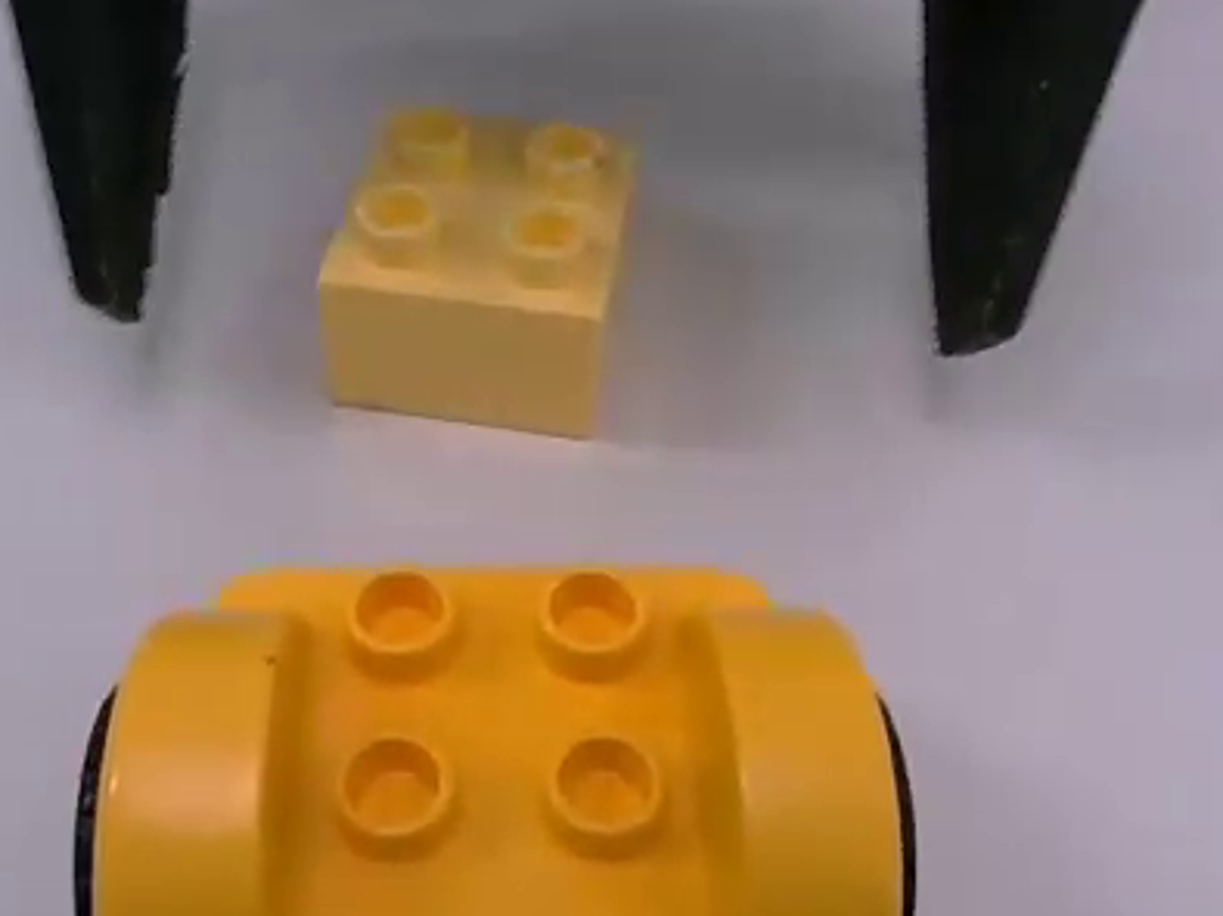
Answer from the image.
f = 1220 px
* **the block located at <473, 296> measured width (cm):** 3.2
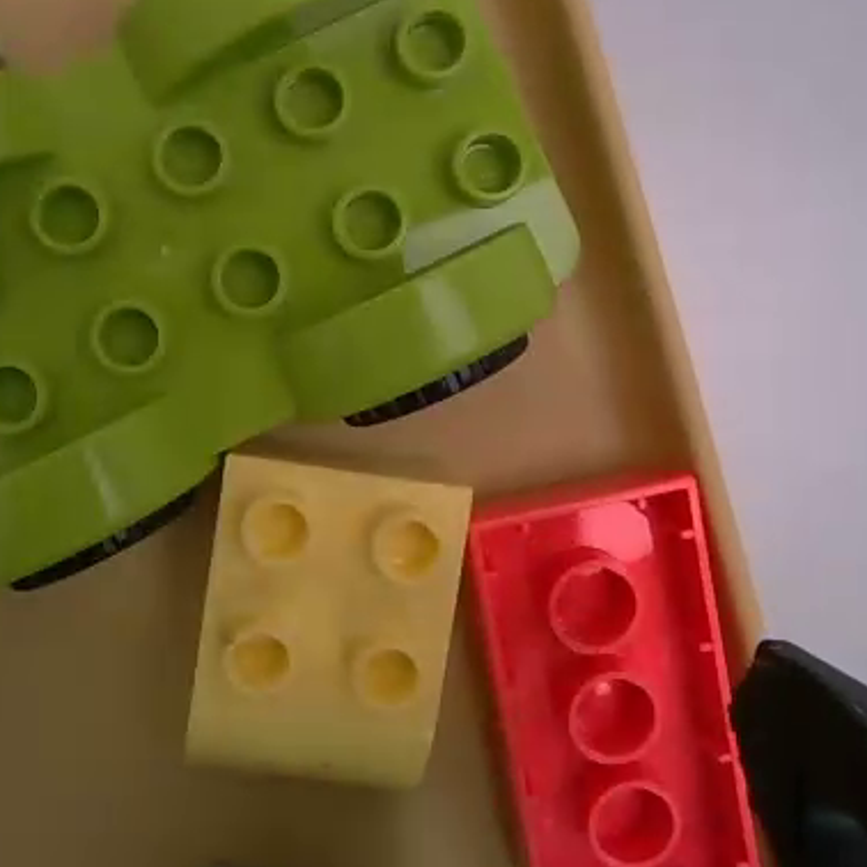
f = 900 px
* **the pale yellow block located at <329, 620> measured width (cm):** 3.2
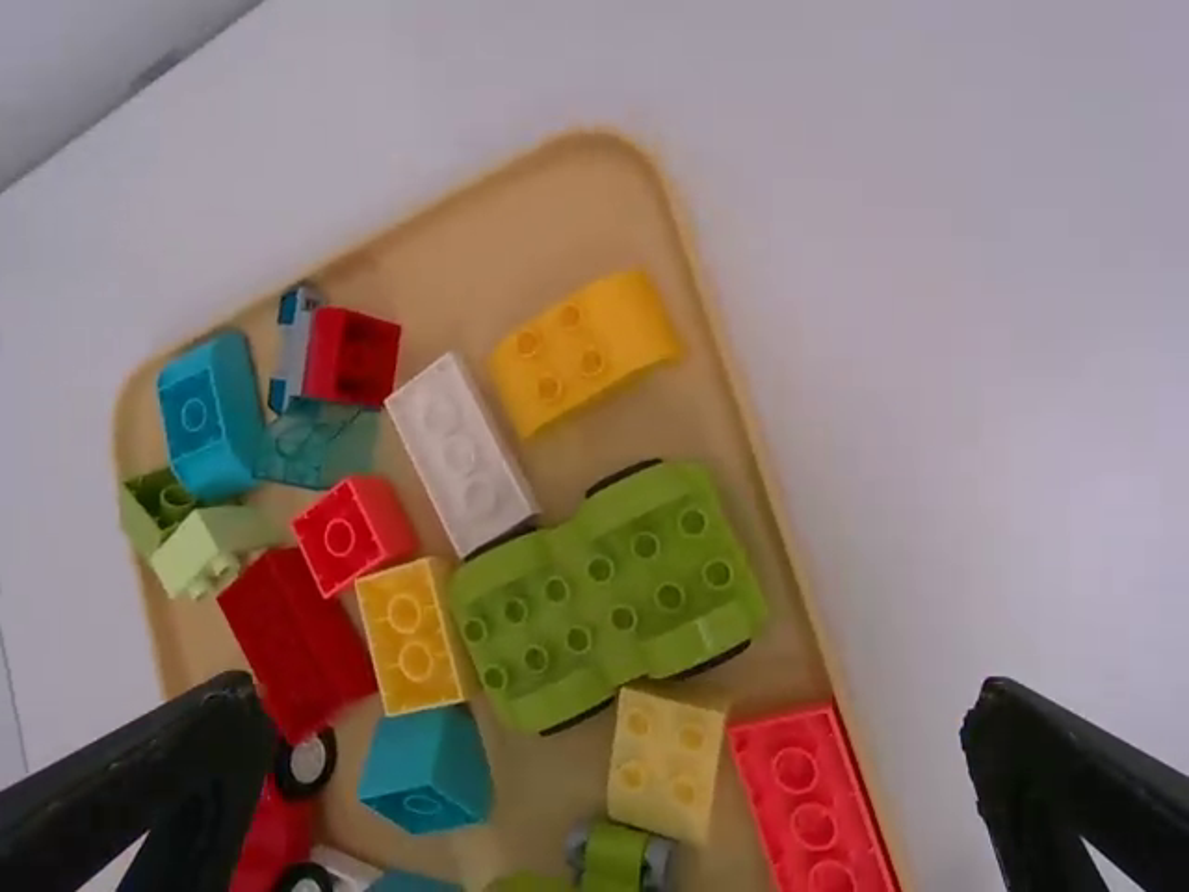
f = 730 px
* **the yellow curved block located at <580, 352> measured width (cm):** 3.2
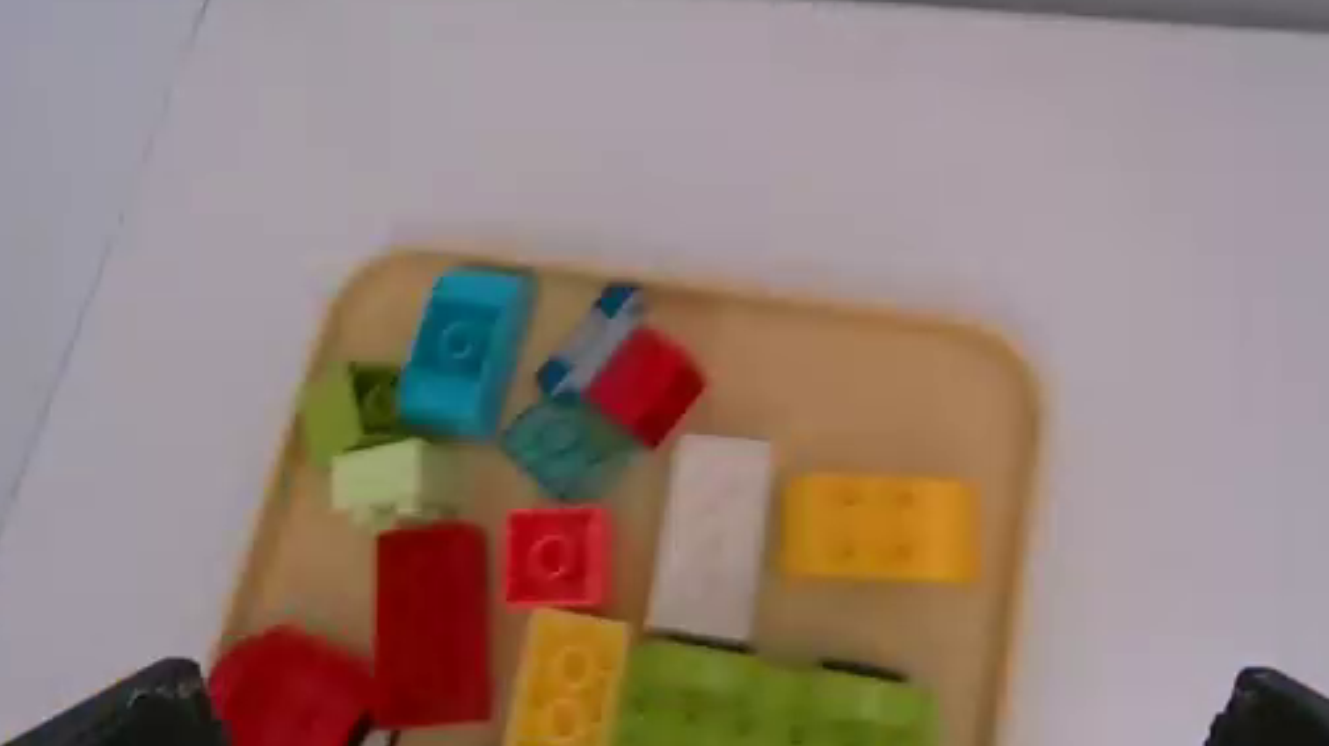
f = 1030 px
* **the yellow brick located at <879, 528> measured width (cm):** 3.2
